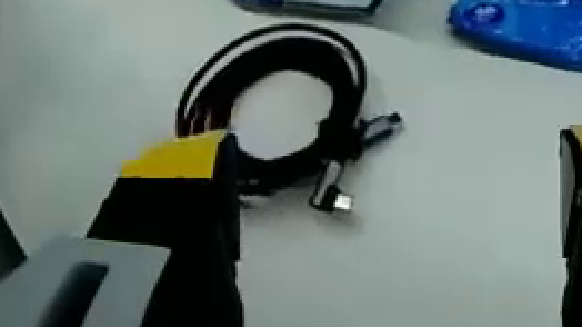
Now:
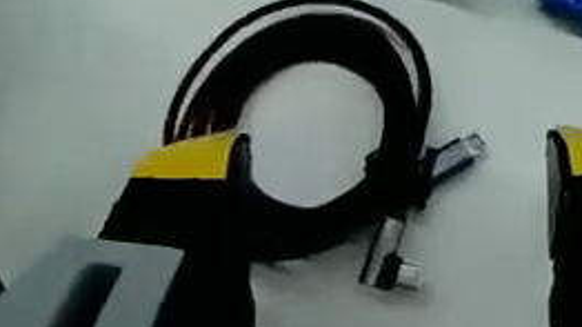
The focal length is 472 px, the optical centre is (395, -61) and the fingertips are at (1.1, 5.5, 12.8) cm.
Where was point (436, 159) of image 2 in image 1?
[366, 128]
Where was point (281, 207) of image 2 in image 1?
[250, 161]
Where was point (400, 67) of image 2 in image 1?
[346, 70]
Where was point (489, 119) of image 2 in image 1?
[406, 104]
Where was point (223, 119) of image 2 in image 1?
[217, 115]
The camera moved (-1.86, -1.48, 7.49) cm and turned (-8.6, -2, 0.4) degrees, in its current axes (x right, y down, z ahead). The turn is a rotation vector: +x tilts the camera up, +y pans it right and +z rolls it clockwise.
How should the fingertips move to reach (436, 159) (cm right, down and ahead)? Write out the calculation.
Same point in image 1: (366, 128)
Lens distortion: large, but it has little effect on this depth
Without the rotation = (366, 128) rotated by (8.6, 2, -0.4) degrees = (385, 50)
Shift in y = 50 - 159 = -109 px
Pixels from centre = 50 - (-61) = 111 px
Depth = (focal length * move down - pixels from centre * move ahead) / shift = (472 * (-1.48) - 111 * 7.49) / (-109) = (-698.56 - 831.39) / (-109) = -1529.95 / (-109) = 14.0 cm
Right of the camera ≈ 1.3 cm
Down from the camera ≈ 7.1 cm
From the fingertips = (right, down, depth) - fingertips = (1.3, 7.1, 14.0) - (1.1, 5.5, 12.8) = (0.2, 1.6, 1.2) cm
Between the fingers? maybe
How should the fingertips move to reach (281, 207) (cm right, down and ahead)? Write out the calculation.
Same point in image 1: (250, 161)
Lens distortion: large, but it has little effect on this depth
Without the rotation = (250, 161) rotated by (8.6, 2, -0.4) degrees = (277, 79)
Shift in y = 79 - 207 = -128 px
Pixels from centre = 79 - (-61) = 140 px
Depth = (focal length * move down - pixels from centre * move ahead) / shift = (472 * (-1.48) - 140 * 7.49) / (-128) = (-698.56 - 1048.6) / (-128) = -1747.16 / (-128) = 13.6 cm
Right of the camera ≈ -3.9 cm
Down from the camera ≈ 9.0 cm
From the fingertips = (right, down, depth) - fingertips = (-3.9, 9.0, 13.6) - (1.1, 5.5, 12.8) = (-5.0, 3.5, 0.8) cm
Between the fingers? no
